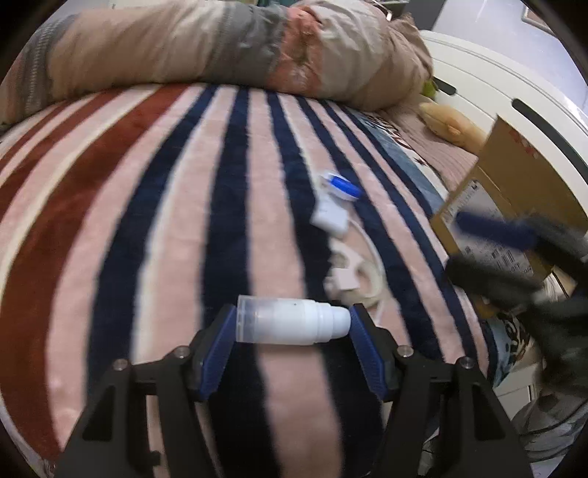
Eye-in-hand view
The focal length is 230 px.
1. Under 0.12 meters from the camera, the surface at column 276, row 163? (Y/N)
N
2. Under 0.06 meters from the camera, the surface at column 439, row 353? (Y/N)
N
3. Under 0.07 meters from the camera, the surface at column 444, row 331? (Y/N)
N
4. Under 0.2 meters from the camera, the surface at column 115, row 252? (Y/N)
Y
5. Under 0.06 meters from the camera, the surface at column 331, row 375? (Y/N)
N
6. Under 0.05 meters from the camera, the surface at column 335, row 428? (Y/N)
N
